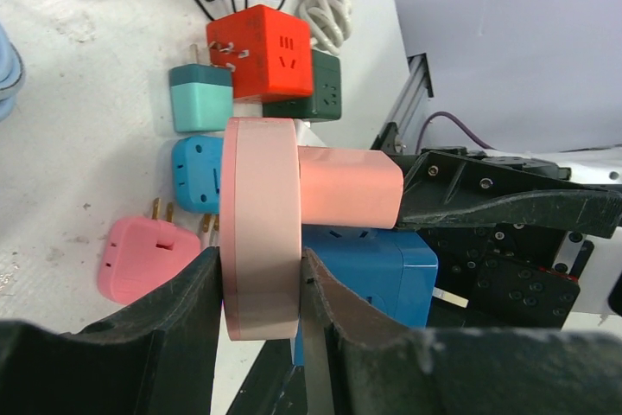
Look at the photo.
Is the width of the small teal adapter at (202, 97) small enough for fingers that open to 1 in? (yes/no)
No
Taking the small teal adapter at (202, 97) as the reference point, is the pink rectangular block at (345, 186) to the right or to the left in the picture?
Right
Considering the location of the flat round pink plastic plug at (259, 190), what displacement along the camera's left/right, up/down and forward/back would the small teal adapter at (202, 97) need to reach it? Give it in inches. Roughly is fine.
2 in right, 3 in down, 5 in back
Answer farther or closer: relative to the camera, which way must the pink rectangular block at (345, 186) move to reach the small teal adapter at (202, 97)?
Farther
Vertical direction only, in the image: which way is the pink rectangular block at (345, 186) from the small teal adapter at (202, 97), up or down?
Down
